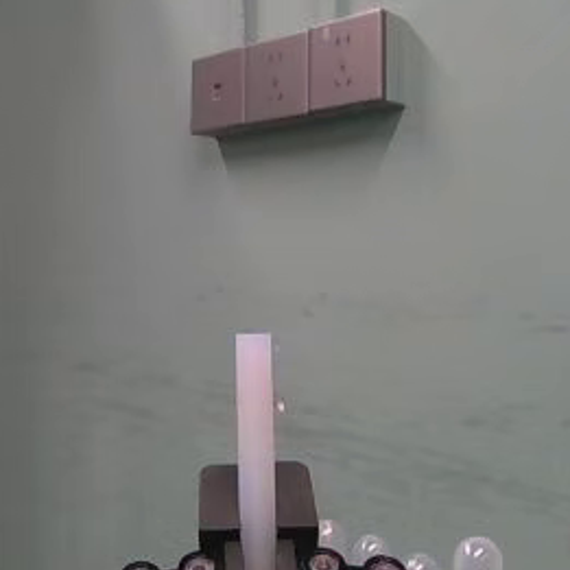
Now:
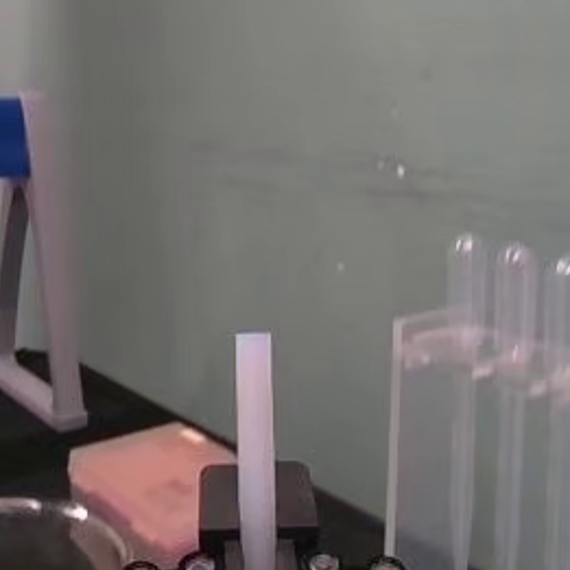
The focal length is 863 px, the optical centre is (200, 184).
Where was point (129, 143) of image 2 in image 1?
[12, 360]
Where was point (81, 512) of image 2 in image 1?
out of view
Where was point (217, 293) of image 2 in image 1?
[91, 527]
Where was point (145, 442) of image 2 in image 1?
out of view
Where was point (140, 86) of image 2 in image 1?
[28, 303]
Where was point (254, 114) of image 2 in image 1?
[139, 340]
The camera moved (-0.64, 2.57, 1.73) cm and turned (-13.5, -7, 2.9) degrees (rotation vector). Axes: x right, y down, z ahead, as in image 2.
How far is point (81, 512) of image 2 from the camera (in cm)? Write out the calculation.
Match in image 1: out of view, so can't triangulate
Depth ~ 32.0 cm
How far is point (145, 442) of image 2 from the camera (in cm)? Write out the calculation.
Match in image 1: out of view, so can't triangulate
Depth ~ 54.4 cm
